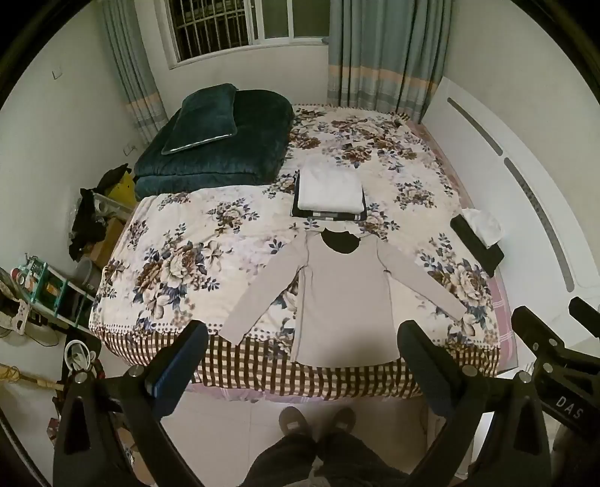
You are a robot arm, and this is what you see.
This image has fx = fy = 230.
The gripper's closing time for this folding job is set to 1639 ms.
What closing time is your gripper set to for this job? 1639 ms
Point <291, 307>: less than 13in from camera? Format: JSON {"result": false}
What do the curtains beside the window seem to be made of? They seem to be made of fabric.
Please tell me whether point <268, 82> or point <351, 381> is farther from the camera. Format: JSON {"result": "point <268, 82>"}
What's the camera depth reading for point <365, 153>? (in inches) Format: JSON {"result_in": 42.5}
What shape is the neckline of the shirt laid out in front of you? The neckline is rounded, like a scoop.
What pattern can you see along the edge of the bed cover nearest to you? It has a brown and cream checked pattern.
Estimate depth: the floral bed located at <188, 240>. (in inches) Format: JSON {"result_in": 32.5}
